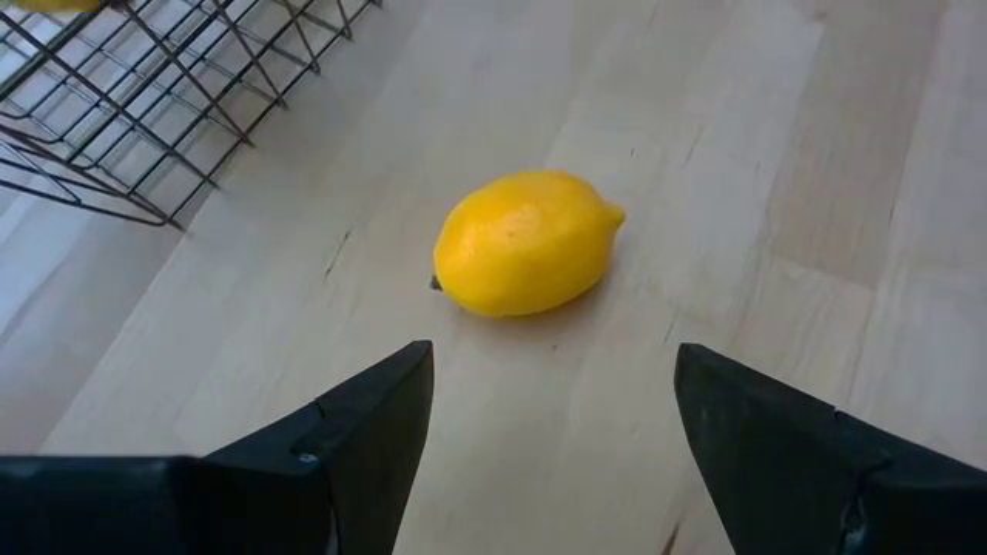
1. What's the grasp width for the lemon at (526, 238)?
60 mm
